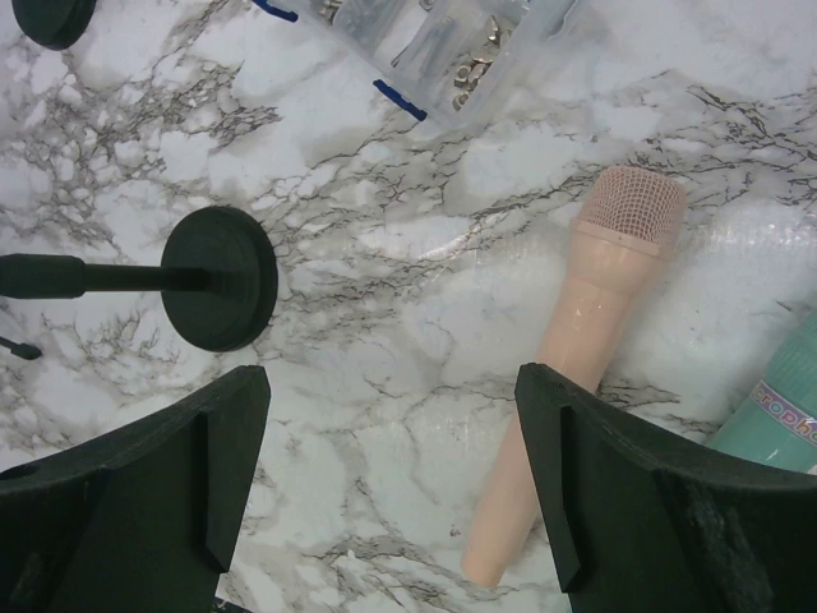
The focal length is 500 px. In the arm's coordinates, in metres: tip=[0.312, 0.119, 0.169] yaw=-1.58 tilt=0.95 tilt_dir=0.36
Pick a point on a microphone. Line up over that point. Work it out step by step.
Microphone: at (626, 230)
Spot straight below the gripper: (521, 340)
Offset right in the picture ≈ 0.059 m
Offset up in the picture ≈ 0.053 m
Picture right, in the arm's axes = (cos(yaw), sin(yaw)) = (cos(-1.58), sin(-1.58)) = (-0.009, -1.000)
Picture up, in the arm's axes = (-sin(yaw), cos(yaw)) = (1.000, -0.009)
Move = offset right × picture right + offset up × picture up = 0.059 × (-0.009, -1.000) + 0.053 × (1.000, -0.009) = (0.052, -0.059) m
Goal = tip + move = (0.312, 0.119) + (0.052, -0.059) = (0.364, 0.060) m
Distance to move = √(0.052² + (-0.059)²) = 0.079 m
Lined up to begin with (within 0.02 m)? 0.079 ≥ 0.02, so no
